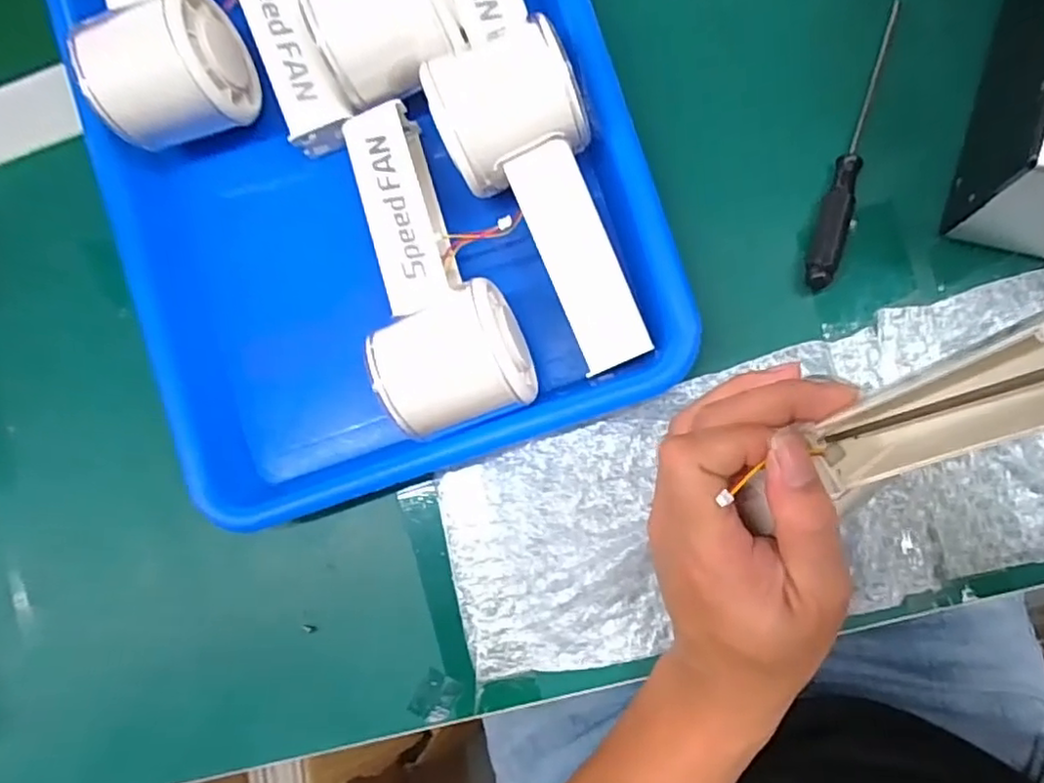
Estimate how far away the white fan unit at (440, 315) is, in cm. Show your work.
Opposite edges: (347, 122), (479, 419)
Actual span ≈ 14.5 cm
Span in pixels = √((479 - 347)² + (419 - 122)²) = 325 px
Focal length ≈ 650 px
Depth = focal length × actual span / span in pixels = 650 × 14.5 / 325 = 29.0 cm
